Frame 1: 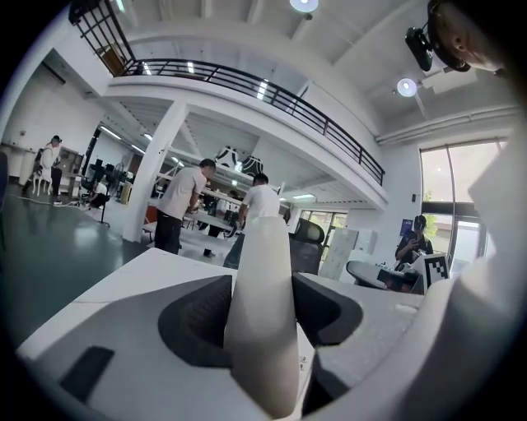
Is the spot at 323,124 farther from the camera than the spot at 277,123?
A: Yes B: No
A

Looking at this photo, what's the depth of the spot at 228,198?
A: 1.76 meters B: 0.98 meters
A

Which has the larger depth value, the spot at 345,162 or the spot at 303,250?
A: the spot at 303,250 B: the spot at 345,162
B

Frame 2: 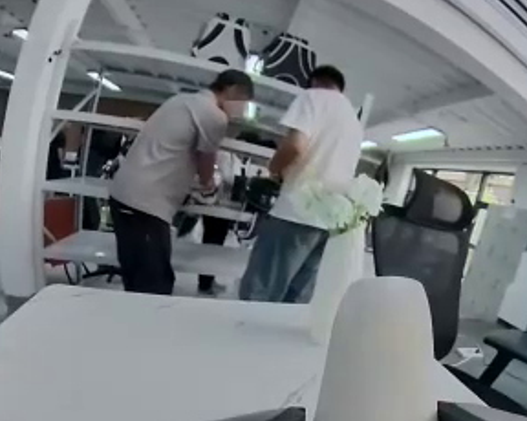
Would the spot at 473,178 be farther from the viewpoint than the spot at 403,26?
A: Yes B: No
A

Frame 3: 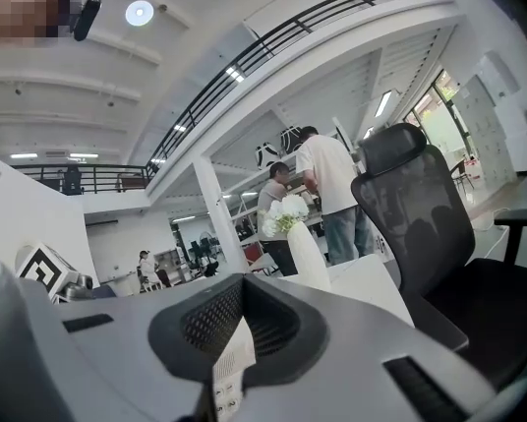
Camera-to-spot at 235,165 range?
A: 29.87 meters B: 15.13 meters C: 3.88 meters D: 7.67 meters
C

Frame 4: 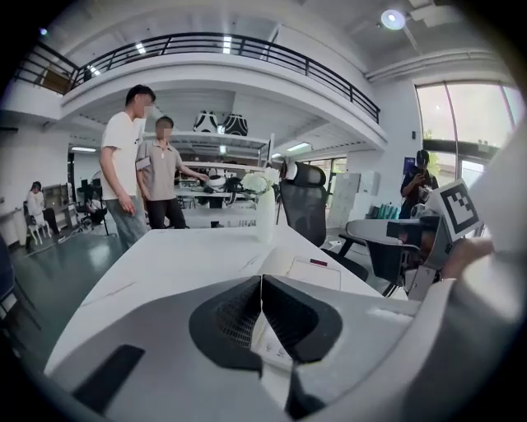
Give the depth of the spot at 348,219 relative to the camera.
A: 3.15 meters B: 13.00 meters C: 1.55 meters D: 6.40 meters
A

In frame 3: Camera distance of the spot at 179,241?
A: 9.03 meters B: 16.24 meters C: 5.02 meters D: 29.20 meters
C

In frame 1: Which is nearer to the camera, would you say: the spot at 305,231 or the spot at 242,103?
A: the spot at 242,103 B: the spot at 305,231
B

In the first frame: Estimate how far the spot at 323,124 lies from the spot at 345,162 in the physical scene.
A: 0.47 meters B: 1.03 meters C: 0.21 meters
B

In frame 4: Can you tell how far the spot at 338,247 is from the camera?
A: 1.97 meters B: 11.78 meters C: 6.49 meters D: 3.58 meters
A

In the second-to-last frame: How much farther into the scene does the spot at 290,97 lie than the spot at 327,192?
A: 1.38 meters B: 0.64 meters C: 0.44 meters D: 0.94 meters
D

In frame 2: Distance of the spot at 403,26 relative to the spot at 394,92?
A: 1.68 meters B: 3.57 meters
A

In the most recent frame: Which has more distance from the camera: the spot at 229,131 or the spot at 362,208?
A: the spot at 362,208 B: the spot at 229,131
A

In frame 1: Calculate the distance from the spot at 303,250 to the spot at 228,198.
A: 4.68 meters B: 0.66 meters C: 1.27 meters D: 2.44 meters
C

